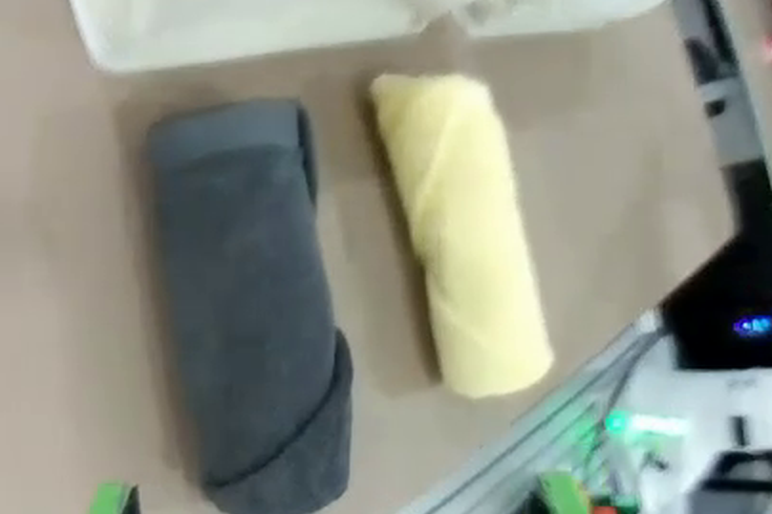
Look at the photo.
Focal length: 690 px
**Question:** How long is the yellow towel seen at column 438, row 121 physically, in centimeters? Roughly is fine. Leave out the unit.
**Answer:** 21

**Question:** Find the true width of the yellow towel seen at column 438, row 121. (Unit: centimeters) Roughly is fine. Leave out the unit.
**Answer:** 7

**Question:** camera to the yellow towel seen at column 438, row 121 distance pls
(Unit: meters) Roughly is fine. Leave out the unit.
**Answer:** 0.43

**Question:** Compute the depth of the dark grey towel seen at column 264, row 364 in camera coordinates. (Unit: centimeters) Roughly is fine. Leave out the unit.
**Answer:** 32

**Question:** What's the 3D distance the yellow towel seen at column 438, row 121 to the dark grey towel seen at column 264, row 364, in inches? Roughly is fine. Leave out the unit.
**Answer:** 8

